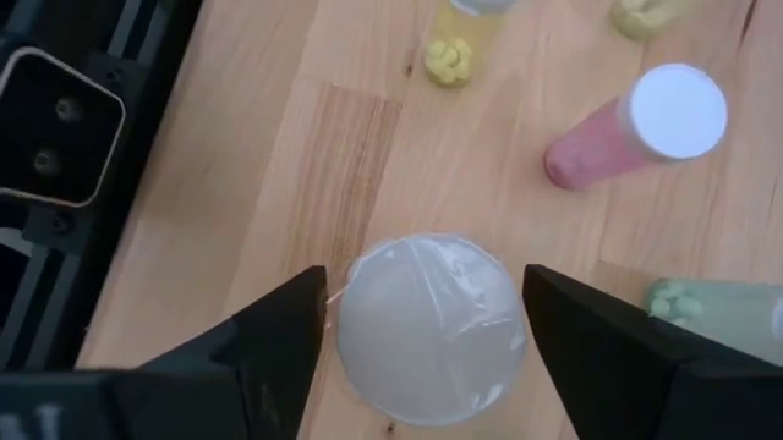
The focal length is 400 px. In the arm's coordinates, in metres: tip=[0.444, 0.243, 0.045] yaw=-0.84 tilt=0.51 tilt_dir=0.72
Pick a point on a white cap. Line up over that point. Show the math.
White cap: pixel (430, 325)
Spot straight below the gripper: (428, 289)
Gap right in the picture ≈ -0.002 m
Gap up in the picture ≈ -0.008 m
Picture right, in the arm's axes = (cos(yaw), sin(yaw)) = (cos(-0.84), sin(-0.84)) = (0.667, -0.745)
Picture up, in the arm's axes = (-sin(yaw), cos(yaw)) = (0.745, 0.667)
Move = gap right * picture right + gap up * picture up = -0.002 * (0.667, -0.745) + (-0.008) * (0.745, 0.667) = (-0.007, -0.004) m
New position = tip + move = (0.444, 0.243) + (-0.007, -0.004) = (0.437, 0.239) m
Distance to move = sqrt((-0.007)^2 + (-0.004)^2) = 0.008 m
Already lined up (within 0.02 m)? 0.008 < 0.02, so yes
